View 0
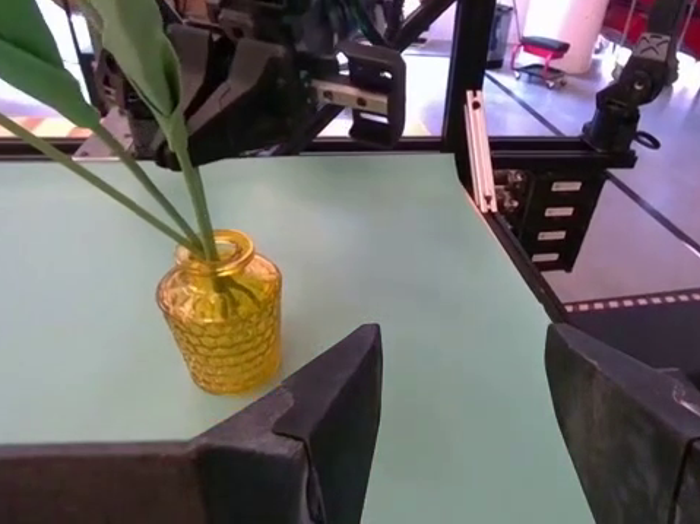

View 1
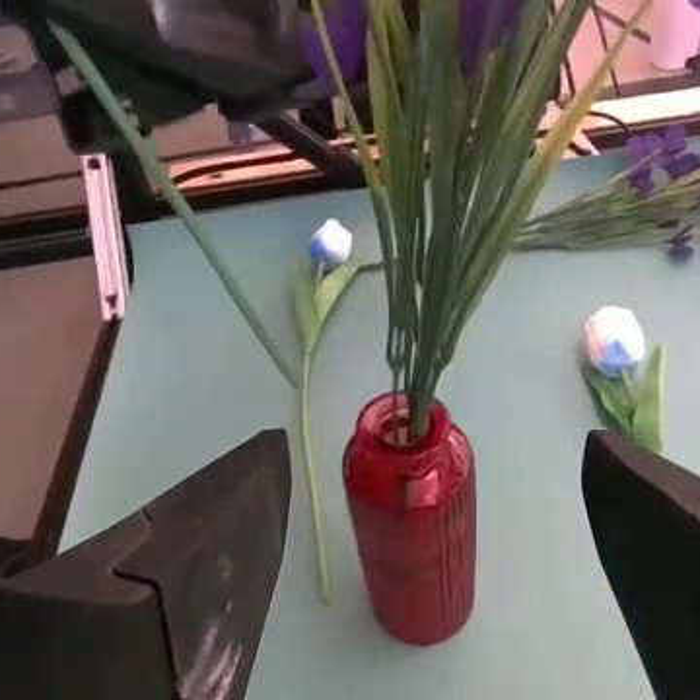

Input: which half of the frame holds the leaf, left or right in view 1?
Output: Right.
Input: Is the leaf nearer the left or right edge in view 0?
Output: Left.
